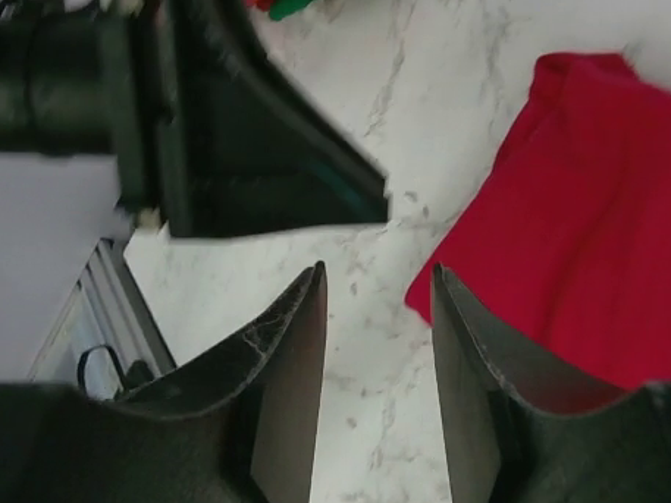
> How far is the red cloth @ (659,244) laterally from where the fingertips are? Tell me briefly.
Close to 15.0 centimeters right.
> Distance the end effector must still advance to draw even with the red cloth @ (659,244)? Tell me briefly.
Around 9.9 centimeters to go.
